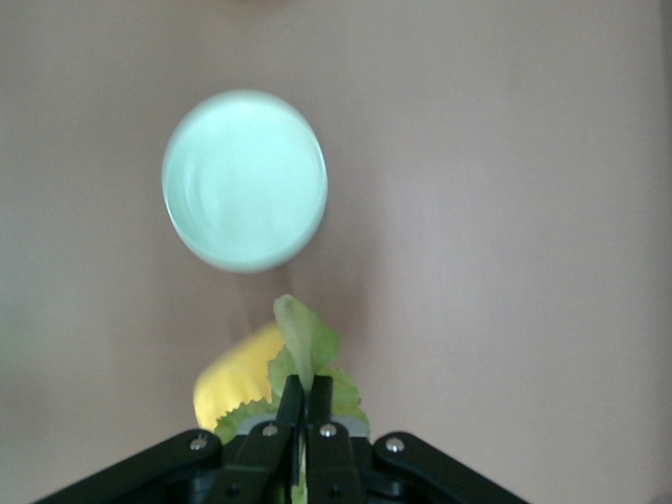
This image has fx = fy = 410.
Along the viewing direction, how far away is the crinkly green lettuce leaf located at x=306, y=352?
approximately 16.1cm
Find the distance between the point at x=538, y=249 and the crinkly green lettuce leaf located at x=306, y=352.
approximately 38.1cm
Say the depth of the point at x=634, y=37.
approximately 43.8cm
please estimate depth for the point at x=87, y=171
approximately 52.6cm
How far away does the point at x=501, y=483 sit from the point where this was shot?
approximately 46.5cm
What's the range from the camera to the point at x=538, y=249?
approximately 45.5cm
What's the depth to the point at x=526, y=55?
approximately 45.3cm
